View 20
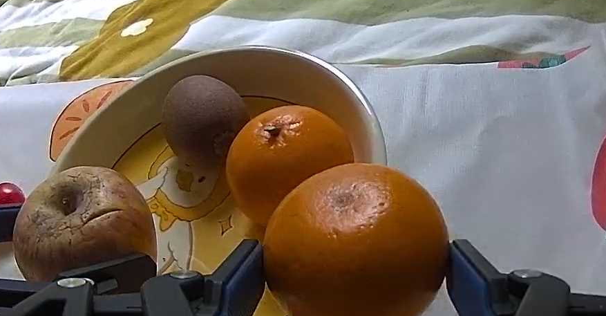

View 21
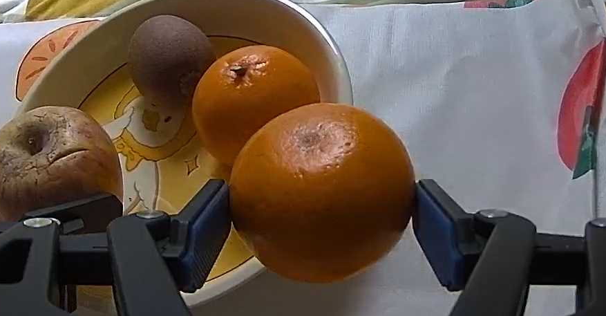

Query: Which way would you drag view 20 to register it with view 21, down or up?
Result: up
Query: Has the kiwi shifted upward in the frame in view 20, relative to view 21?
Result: no
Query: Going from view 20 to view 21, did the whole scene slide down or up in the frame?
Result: up
